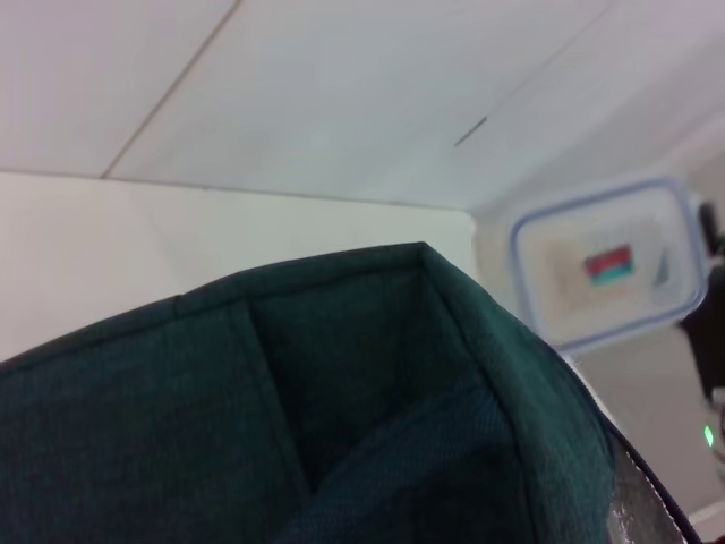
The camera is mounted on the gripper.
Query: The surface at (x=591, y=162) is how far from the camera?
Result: Roughly 0.983 meters from the viewpoint.
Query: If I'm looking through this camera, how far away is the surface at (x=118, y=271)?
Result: Somewhere near 0.425 meters.
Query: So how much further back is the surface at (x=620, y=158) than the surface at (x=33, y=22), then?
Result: Estimated 0.698 meters.
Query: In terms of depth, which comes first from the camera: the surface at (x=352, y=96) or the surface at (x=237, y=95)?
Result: That would be the surface at (x=237, y=95).
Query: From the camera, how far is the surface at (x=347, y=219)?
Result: Depth: 0.680 meters.
